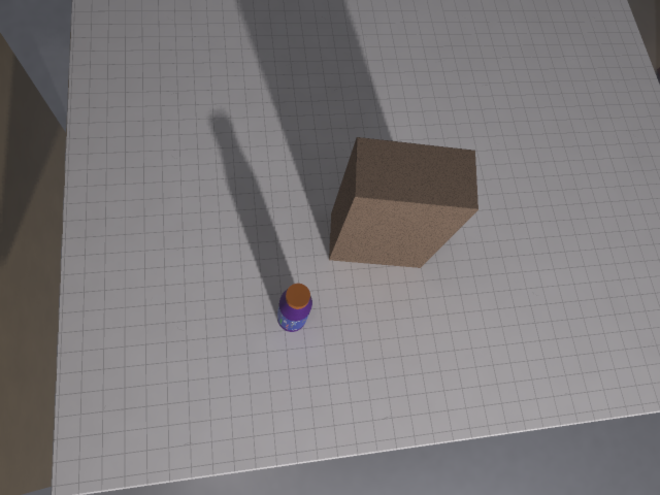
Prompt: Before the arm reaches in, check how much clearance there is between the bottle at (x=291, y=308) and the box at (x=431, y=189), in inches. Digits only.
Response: 3.3

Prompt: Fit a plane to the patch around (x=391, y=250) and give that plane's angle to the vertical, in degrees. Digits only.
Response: 0

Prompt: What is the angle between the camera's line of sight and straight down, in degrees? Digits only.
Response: 21

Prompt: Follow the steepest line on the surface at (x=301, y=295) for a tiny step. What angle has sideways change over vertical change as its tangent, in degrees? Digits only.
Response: 90

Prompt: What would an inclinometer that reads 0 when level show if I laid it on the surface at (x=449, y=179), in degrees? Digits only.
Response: 0

